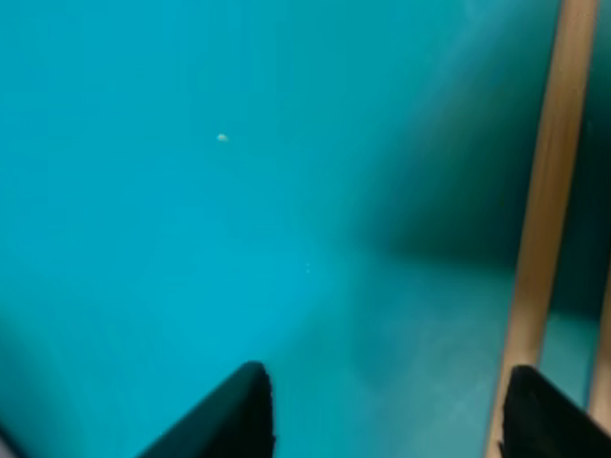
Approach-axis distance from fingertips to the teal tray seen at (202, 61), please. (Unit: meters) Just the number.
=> 0.057
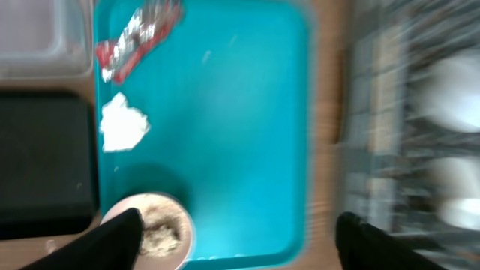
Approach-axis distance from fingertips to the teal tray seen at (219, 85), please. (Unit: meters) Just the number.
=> 0.278
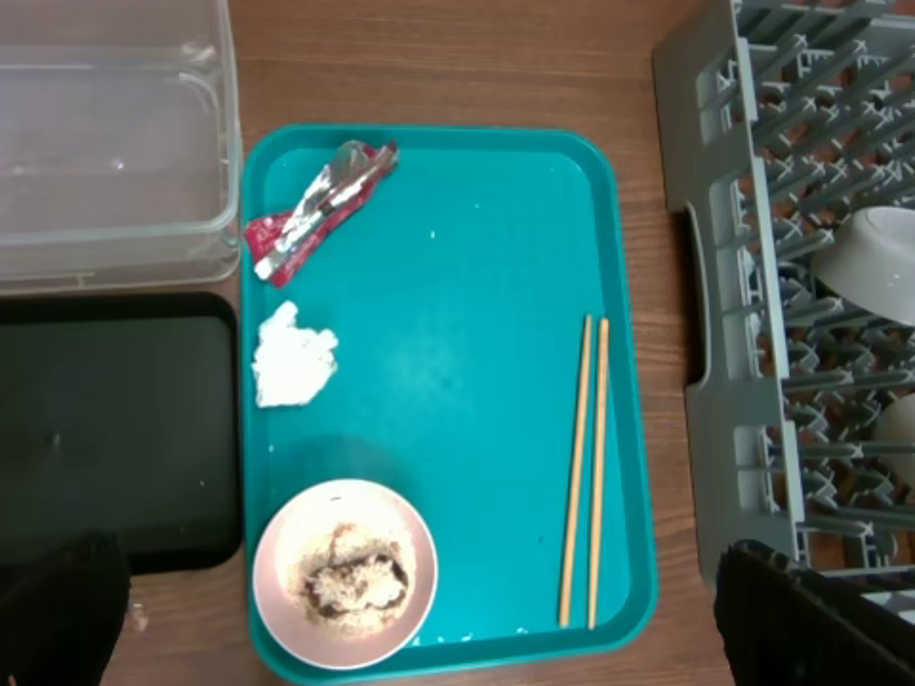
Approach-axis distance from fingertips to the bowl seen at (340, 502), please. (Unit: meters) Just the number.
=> 0.268
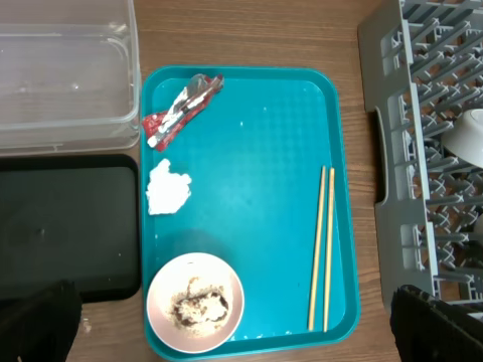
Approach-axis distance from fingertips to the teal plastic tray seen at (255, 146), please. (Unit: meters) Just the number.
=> 0.401
